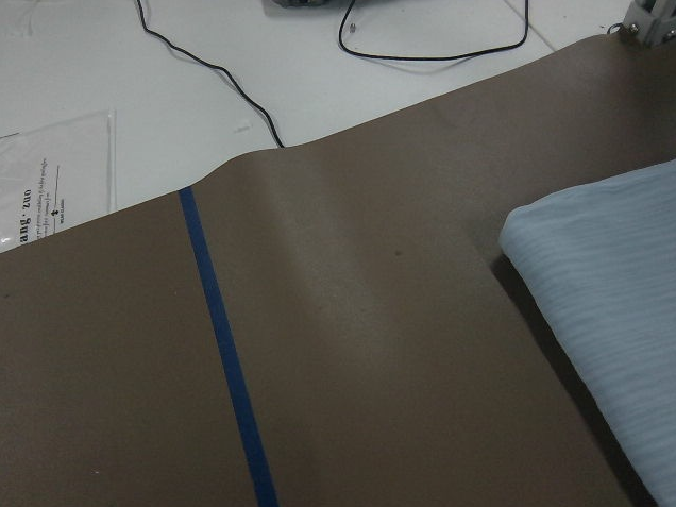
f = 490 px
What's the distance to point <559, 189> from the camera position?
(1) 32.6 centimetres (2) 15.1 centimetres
1

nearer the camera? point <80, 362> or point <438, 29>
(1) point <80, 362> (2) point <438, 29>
1

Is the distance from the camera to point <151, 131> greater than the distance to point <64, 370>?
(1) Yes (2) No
1

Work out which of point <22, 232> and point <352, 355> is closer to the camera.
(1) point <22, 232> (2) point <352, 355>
2

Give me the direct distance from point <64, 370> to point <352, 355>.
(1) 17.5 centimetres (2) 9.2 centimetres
1

